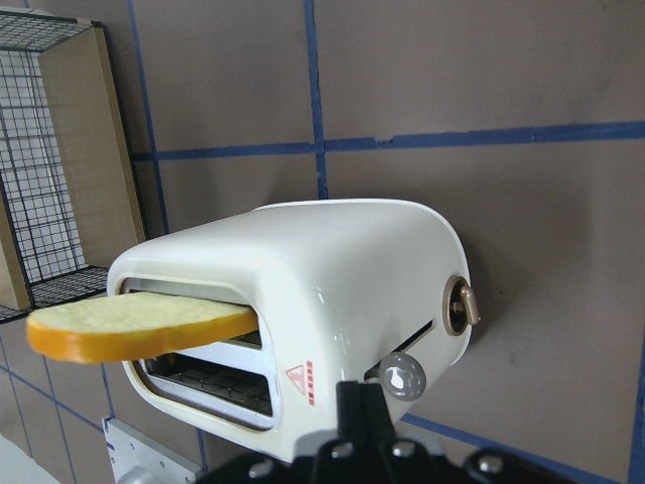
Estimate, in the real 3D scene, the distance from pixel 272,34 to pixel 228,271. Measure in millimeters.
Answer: I'd say 240 millimetres.
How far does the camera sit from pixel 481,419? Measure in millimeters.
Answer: Somewhere near 367 millimetres.
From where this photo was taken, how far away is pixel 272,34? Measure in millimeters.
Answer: The depth is 398 millimetres.
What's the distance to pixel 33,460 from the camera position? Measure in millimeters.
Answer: Looks like 1153 millimetres.
